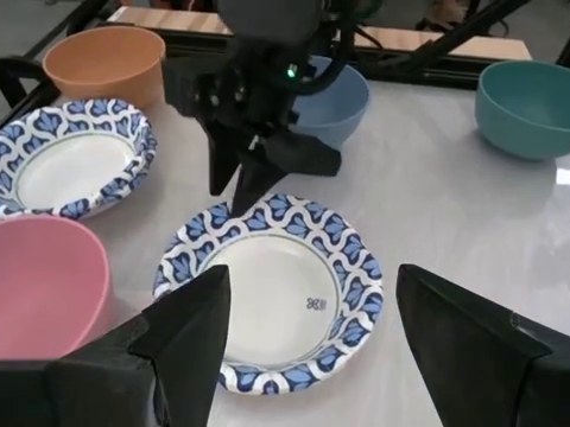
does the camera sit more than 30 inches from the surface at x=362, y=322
no
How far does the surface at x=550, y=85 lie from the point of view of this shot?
51.1 centimetres from the camera.
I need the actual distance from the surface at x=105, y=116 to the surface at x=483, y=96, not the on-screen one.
44.9 centimetres
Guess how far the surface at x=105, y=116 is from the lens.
44.2 centimetres, roughly.
